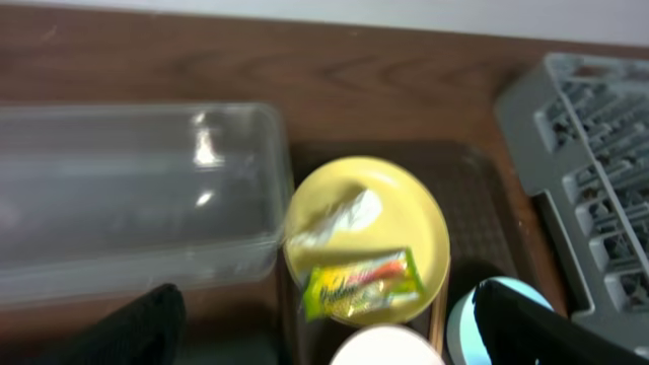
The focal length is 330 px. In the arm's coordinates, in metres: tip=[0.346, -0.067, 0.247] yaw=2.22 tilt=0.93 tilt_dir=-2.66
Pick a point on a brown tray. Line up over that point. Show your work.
Brown tray: at (449, 165)
Where the gripper would land: (265, 329)
Gap right in the picture: about 0.226 m
Gap up in the picture: about 0.207 m
Picture right, in the arm's axes = (cos(yaw), sin(yaw)) = (cos(2.22), sin(2.22)) = (-0.605, 0.797)
Picture up, in the arm's axes = (-sin(yaw), cos(yaw)) = (-0.797, -0.605)
Move = gap right * picture right + gap up * picture up = 0.226 * (-0.605, 0.797) + 0.207 * (-0.797, -0.605) = (-0.302, 0.055) m
New position = tip + move = (0.346, -0.067) + (-0.302, 0.055) = (0.044, -0.012) m
Length of the move = sqrt((-0.302)^2 + 0.055^2) = 0.307 m
Lined up before the move (within 0.02 m)? 0.307 >= 0.02, so no
